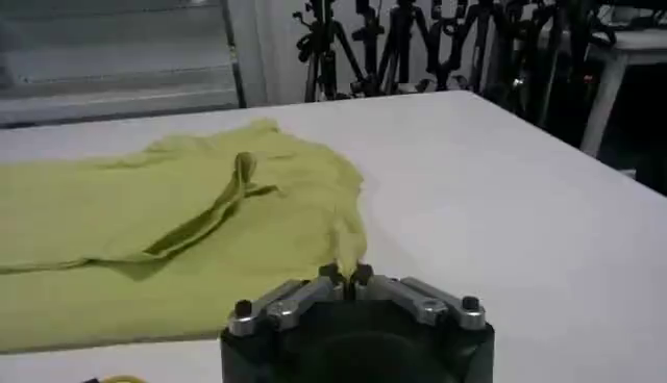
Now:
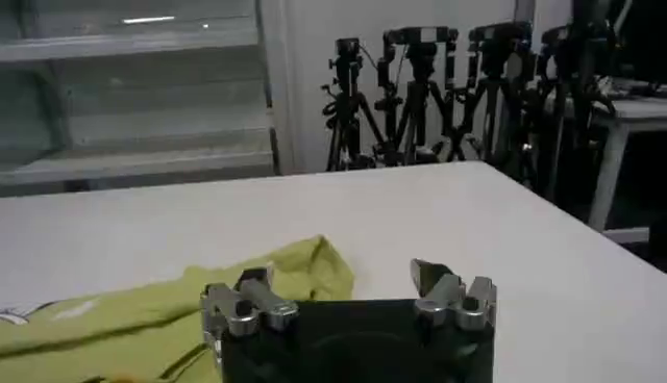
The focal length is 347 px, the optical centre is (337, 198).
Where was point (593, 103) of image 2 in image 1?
[593, 33]
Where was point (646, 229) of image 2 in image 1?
[633, 171]
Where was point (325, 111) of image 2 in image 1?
[299, 45]
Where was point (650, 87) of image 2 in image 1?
[653, 18]
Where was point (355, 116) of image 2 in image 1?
[331, 47]
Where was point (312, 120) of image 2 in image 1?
[286, 57]
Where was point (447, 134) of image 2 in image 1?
[433, 71]
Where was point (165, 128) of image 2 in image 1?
[119, 66]
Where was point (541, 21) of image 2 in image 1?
out of view
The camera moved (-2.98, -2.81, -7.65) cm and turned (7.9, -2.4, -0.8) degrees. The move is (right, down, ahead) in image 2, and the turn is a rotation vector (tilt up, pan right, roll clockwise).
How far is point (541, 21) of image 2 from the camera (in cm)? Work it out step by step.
Same point in image 1: out of view, so can't triangulate
Estimated depth: about 154.7 cm
